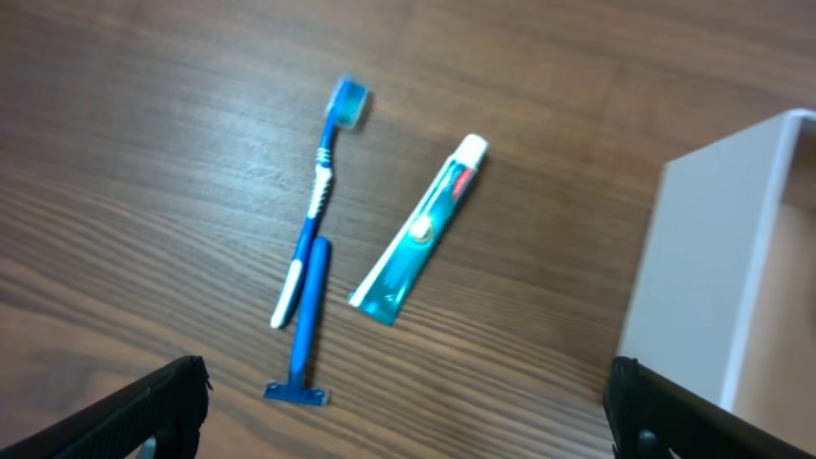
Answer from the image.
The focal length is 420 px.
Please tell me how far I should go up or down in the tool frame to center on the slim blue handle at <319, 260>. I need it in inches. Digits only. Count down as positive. 2.8
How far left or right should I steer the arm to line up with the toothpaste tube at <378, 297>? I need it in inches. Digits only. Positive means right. -0.8
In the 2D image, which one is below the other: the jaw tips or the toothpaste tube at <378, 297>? the jaw tips
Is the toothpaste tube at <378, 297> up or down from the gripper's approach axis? down
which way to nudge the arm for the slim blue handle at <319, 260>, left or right left
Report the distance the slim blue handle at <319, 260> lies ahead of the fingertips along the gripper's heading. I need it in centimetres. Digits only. 17.5
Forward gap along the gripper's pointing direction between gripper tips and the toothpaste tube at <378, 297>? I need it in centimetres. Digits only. 16.5
